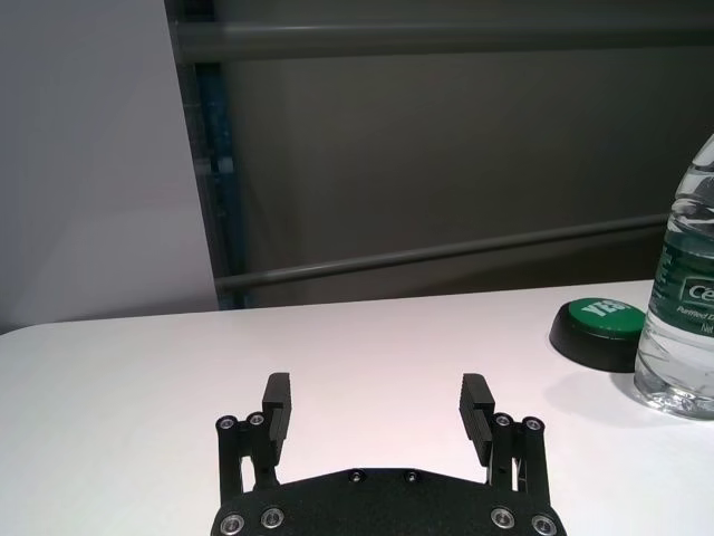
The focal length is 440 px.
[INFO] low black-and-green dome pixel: [600, 329]
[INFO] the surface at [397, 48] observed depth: 62.1 centimeters.
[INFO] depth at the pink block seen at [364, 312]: Not in this picture.
